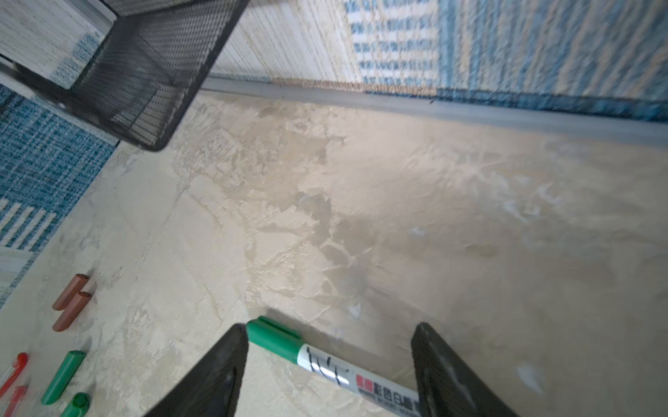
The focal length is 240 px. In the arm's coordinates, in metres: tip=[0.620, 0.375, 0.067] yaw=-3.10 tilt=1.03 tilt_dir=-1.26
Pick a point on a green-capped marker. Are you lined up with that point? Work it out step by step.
Green-capped marker: pixel (335, 372)
Where the gripper would land if lowered straight down: (357, 340)
Offset right in the image ≈ -0.011 m
Offset up in the image ≈ -0.014 m
Image right, in the arm's axes = (cos(yaw), sin(yaw)) = (cos(-3.10), sin(-3.10)) = (-0.999, -0.042)
Image up, in the arm's axes = (-sin(yaw), cos(yaw)) = (0.042, -0.999)
Move = offset right * image right + offset up * image up = -0.011 * (-0.999, -0.042) + (-0.014) * (0.042, -0.999) = (0.010, 0.014) m
Goal = tip + move = (0.620, 0.375) + (0.010, 0.014) = (0.630, 0.389) m
Length of the move = sqrt(0.010^2 + 0.014^2) = 0.017 m
Lined up (within 0.02 m)? 0.017 < 0.02, so yes
